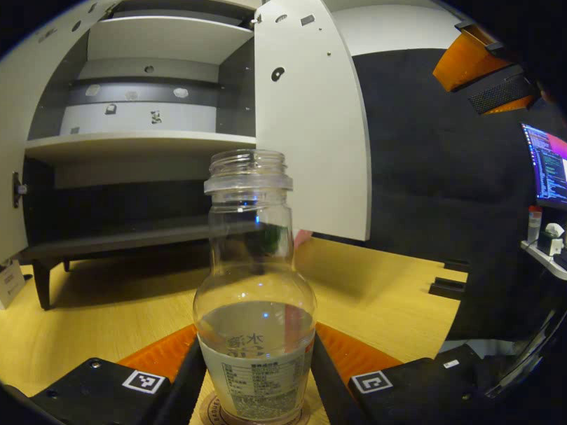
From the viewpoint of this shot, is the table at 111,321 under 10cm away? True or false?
False.
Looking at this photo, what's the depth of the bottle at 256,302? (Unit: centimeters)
8.7
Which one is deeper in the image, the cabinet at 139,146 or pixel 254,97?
pixel 254,97
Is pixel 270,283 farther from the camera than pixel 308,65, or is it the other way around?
pixel 308,65
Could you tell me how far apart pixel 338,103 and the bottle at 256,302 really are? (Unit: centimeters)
31.0
